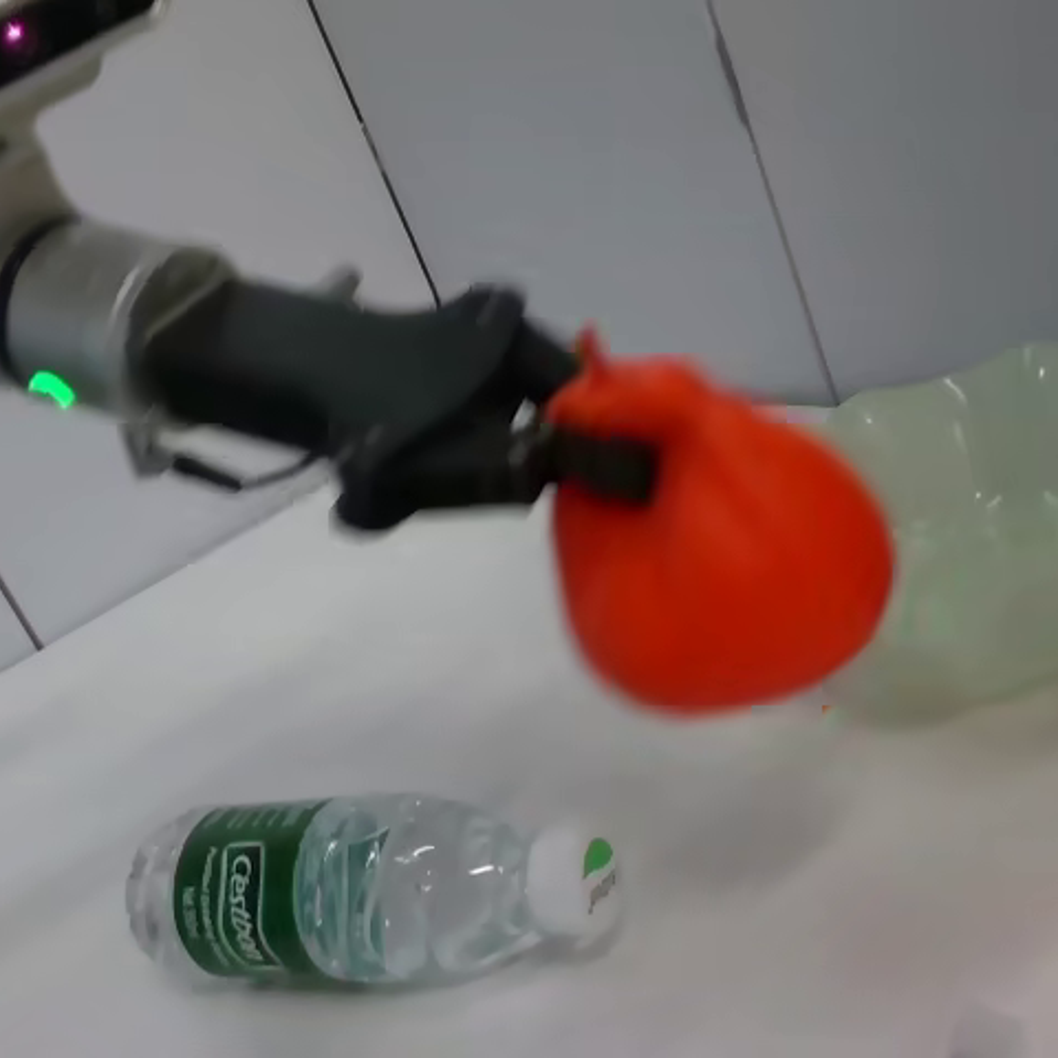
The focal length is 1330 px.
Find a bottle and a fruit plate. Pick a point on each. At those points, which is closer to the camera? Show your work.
Bottle: at (397, 887), depth ≈ 41.4 cm
Fruit plate: at (1021, 472), depth ≈ 56.5 cm
Comparison: 41.4 < 56.5
Closer to the camera: bottle
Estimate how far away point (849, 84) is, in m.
0.653
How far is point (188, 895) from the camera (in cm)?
45.4
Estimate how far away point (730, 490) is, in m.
0.320
